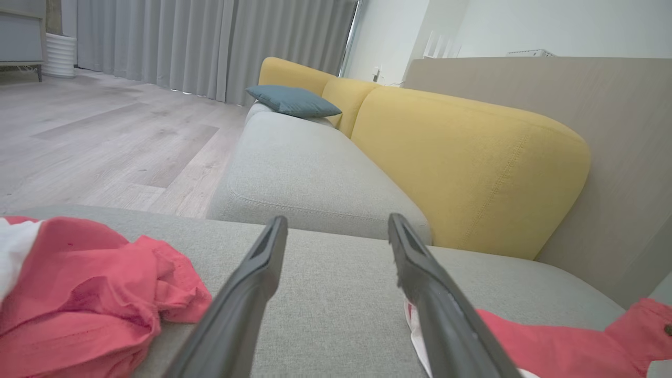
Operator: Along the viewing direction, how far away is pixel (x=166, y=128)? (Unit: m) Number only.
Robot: 1.77
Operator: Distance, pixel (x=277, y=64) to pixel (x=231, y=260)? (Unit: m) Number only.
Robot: 2.71
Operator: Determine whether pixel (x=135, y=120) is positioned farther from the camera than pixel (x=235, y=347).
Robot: yes
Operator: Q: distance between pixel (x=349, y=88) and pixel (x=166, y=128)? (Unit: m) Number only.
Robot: 1.31
